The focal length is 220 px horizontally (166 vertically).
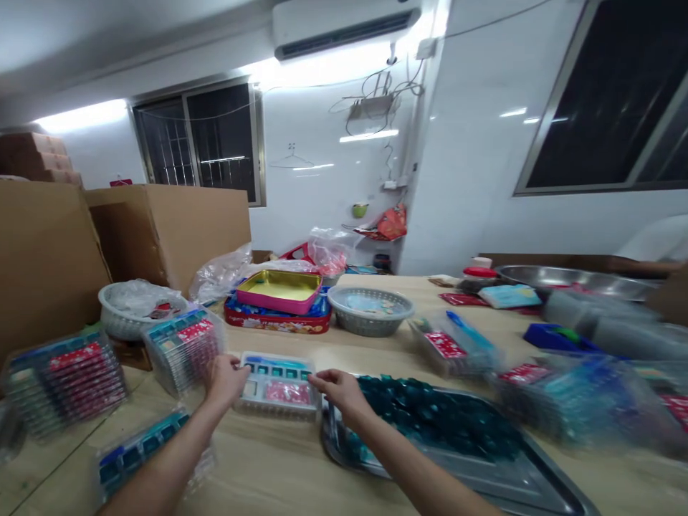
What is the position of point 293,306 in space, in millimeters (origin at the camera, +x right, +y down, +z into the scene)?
(-139, 190, 664)

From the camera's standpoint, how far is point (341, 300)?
814 mm

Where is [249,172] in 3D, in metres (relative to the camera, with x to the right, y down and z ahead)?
(-0.871, -1.130, 2.058)

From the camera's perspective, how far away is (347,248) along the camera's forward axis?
1.111 meters

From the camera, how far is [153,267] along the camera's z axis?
0.549 m

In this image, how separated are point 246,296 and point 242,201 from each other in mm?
667

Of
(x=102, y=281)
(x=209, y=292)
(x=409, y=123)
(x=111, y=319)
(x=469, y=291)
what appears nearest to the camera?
(x=111, y=319)

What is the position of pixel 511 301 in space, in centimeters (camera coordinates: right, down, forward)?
(54.4, 20.6, 113.8)

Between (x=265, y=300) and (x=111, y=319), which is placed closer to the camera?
(x=111, y=319)

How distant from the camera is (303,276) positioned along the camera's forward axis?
32.74 inches

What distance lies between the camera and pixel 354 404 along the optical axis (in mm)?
367

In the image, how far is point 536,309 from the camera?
1209 millimetres

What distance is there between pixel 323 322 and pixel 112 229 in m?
0.850

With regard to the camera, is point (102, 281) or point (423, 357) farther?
point (423, 357)

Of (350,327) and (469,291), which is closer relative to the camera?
(350,327)

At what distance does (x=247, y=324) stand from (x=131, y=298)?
1.219 feet

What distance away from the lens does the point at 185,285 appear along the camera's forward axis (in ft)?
2.104

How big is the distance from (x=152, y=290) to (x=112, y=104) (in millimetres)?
2604

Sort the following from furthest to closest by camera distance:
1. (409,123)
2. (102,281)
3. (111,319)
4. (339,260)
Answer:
(409,123)
(339,260)
(102,281)
(111,319)

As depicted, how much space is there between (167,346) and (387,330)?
23.68 inches

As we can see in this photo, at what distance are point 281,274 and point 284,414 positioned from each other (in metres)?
0.589

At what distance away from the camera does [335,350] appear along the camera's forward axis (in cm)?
66.1

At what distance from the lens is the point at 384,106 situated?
1778 mm
